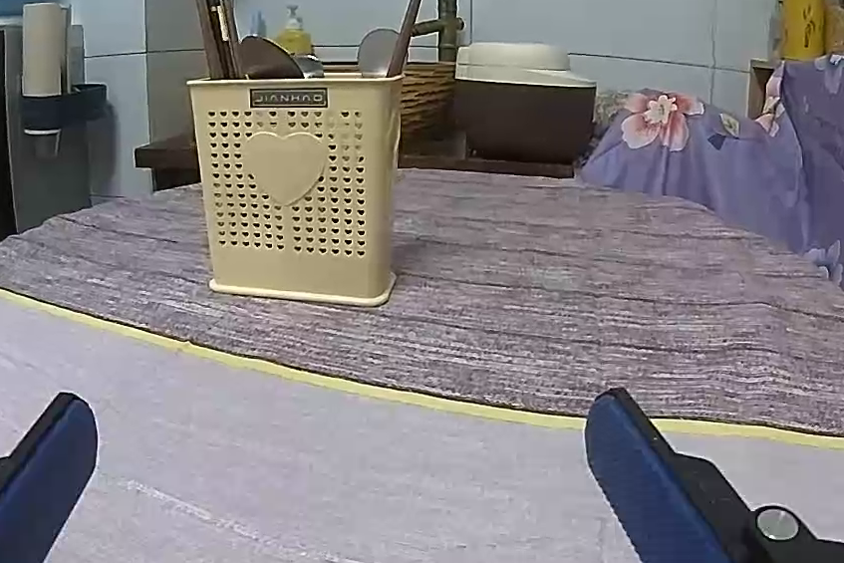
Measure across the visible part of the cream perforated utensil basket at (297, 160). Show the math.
Real size ≈ 13.2 cm
Edge pixels: (203, 186), (392, 191)
Size in pixels = √((392 - 203)² + (191 - 186)²) = 189 px
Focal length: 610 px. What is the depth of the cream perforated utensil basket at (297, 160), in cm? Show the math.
Depth = focal length × real size / size in pixels = 610 × 13.2 / 189 = 42.6 cm
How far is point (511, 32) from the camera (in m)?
1.322
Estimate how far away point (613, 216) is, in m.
0.600
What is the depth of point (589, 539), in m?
0.196
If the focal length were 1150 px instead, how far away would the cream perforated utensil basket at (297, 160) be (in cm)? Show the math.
Depth = focal length × real size / size in pixels = 1150 × 13.2 / 189 = 80.3 cm
